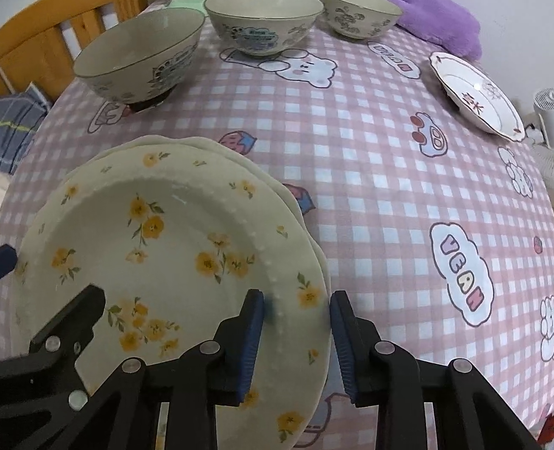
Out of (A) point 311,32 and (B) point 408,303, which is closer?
(B) point 408,303

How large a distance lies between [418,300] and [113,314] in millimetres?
205

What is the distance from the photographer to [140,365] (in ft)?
0.21

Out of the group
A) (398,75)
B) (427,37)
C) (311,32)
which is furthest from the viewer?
(427,37)

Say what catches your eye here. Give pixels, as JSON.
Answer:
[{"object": "purple plush cloth", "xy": [437, 15]}]

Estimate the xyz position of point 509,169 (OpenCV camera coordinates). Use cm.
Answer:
(29.6, -7.6, 23.1)

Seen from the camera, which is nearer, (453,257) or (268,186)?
(268,186)

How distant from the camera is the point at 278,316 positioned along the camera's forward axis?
0.12 meters

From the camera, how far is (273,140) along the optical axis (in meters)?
0.21

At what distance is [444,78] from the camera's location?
27.6 centimetres

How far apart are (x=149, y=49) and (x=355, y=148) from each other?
0.23 metres

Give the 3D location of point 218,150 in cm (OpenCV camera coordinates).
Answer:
(-3.8, -4.7, 15.9)

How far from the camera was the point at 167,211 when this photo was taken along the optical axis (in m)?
0.14

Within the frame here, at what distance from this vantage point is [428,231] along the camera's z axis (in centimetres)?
18.5

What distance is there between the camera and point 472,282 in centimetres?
17.0

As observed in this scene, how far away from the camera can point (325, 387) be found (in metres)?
0.14

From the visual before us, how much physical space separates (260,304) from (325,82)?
0.23 metres

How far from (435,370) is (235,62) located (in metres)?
0.31
